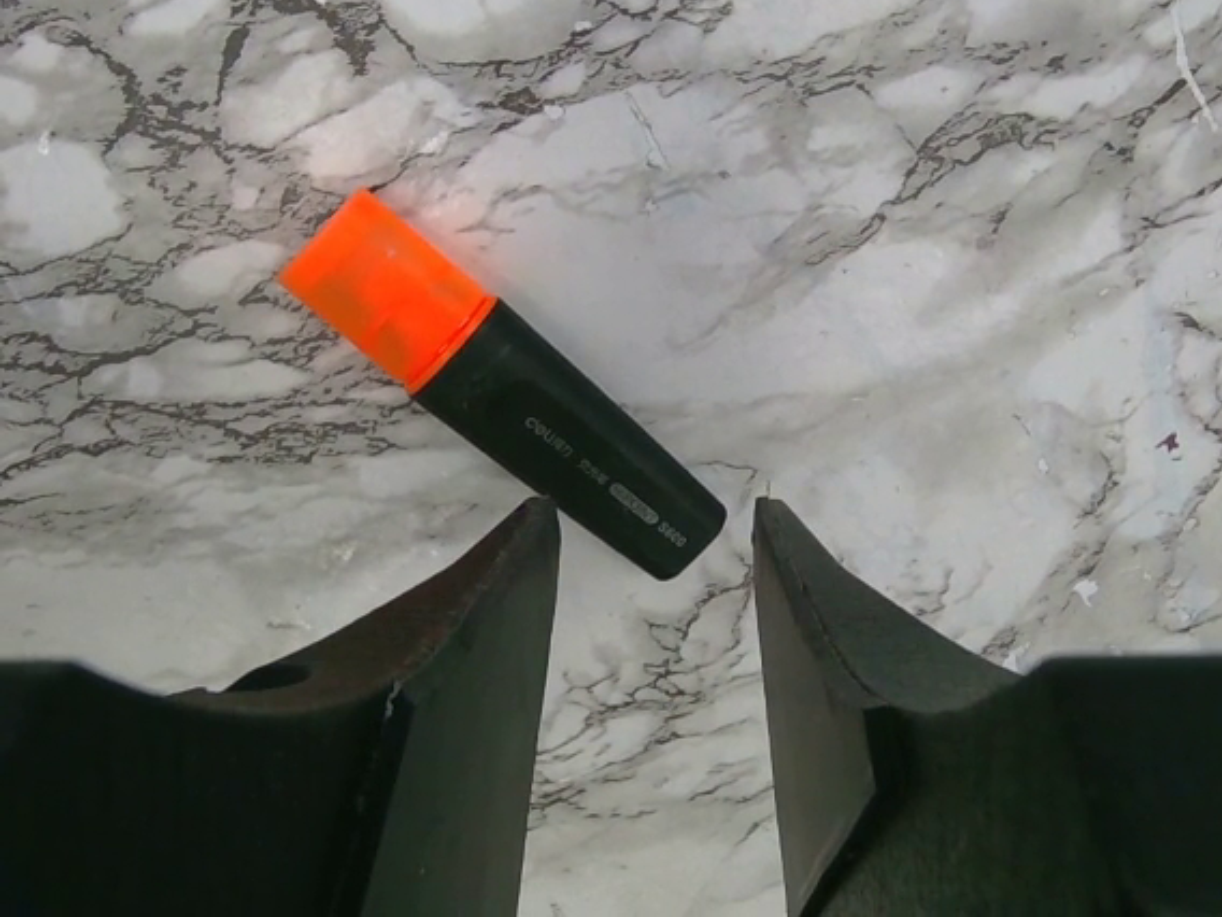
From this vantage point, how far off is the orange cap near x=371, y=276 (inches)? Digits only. 6.3
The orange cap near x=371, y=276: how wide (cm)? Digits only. 3.3
